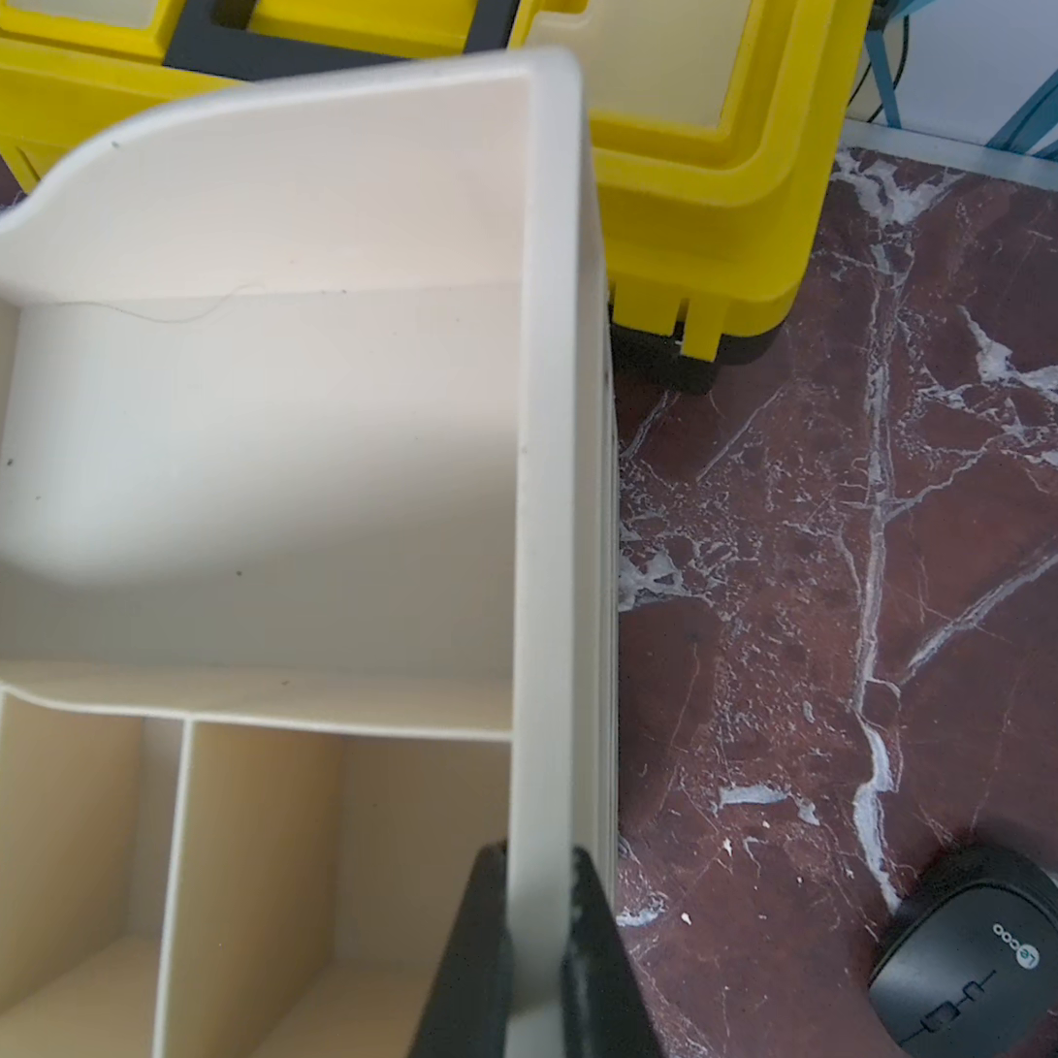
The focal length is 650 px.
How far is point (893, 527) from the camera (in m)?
0.349
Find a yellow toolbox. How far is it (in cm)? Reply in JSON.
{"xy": [715, 110], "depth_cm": 20.7}
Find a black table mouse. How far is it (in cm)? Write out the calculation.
Location: (967, 978)
Edge pixels: (894, 1037), (1048, 877)
Size in the image = √((1048 − 894)² + (1037 − 877)²) = 222 px
Actual size ≈ 9.9 cm
Distance = focal length × actual size ÷ size in the image = 650 × 9.9 ÷ 222 = 29.0 cm
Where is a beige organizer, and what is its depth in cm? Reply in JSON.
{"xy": [172, 501], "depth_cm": 16.1}
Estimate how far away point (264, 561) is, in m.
0.156
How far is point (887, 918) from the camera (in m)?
0.324
